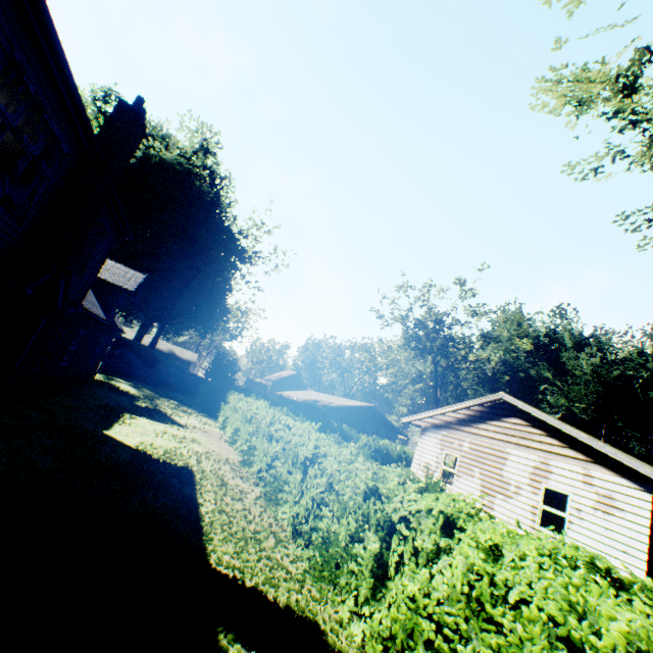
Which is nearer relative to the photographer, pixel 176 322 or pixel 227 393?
pixel 227 393

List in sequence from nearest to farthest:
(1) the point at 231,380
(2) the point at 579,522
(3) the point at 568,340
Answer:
1. (2) the point at 579,522
2. (1) the point at 231,380
3. (3) the point at 568,340

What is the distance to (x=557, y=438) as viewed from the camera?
41.1 ft

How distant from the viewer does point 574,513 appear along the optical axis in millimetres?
11117

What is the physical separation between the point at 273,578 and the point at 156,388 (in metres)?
27.6

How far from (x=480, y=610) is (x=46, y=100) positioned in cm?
1066

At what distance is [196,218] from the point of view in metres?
40.4

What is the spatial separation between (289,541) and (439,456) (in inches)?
473

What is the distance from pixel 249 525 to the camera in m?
7.43

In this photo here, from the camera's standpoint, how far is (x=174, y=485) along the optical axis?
804 centimetres

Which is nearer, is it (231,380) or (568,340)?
(231,380)

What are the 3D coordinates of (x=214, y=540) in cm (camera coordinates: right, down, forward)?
(-215, 411, 628)

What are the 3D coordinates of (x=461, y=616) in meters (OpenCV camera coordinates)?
(1.56, 3.34, 3.76)

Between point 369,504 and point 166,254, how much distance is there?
54.4 meters

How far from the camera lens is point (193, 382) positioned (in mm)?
34656

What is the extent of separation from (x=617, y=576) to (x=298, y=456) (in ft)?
22.1

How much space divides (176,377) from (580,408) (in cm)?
6199

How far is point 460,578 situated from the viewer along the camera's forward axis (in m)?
3.62

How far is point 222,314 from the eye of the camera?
65688 mm

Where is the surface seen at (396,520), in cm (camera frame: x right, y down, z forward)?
(108, 299, 503)

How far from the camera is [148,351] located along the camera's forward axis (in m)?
34.4

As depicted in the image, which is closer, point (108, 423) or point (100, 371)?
point (108, 423)

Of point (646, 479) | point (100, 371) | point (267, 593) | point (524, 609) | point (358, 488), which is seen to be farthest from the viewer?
point (100, 371)
